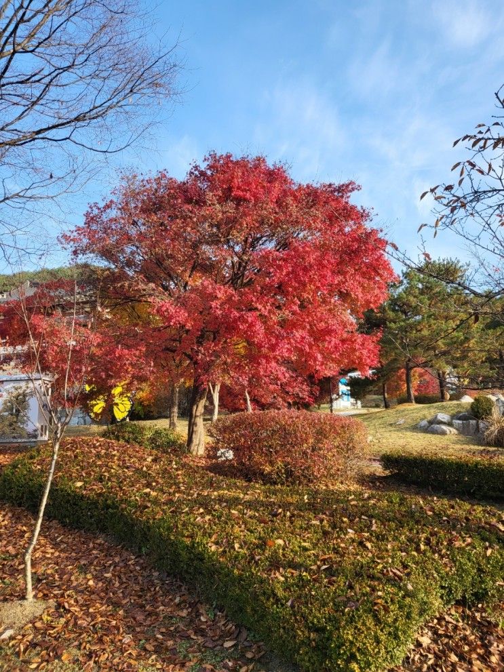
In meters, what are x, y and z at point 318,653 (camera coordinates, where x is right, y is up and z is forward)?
(0.39, -1.85, 2.68)

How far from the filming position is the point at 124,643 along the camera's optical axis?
3236 mm

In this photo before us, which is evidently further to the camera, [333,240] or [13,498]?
[333,240]

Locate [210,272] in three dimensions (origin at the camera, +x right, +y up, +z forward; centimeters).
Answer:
(-88, 136, 980)

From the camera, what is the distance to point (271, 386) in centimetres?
962

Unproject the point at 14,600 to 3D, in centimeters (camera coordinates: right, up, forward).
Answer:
(-196, -218, 380)

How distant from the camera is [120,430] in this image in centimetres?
1045

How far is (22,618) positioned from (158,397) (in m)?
17.6

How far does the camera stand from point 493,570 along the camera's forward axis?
11.9ft

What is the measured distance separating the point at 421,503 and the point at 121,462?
3.99 metres

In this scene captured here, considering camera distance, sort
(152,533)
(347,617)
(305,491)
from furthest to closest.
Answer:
(305,491), (152,533), (347,617)

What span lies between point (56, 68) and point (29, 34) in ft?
1.21

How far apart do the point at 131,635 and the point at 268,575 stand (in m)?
1.10

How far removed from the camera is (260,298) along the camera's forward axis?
8.16m

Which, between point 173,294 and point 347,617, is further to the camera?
point 173,294

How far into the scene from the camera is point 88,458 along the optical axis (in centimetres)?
670

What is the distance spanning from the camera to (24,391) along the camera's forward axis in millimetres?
12539

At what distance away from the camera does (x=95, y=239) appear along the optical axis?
9.32 metres

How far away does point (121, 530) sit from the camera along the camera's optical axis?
4.79m

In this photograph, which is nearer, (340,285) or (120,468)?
(120,468)

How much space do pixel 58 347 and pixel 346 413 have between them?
19.5m

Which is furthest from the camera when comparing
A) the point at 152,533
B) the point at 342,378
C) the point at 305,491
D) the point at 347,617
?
the point at 342,378

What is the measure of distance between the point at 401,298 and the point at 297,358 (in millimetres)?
11719
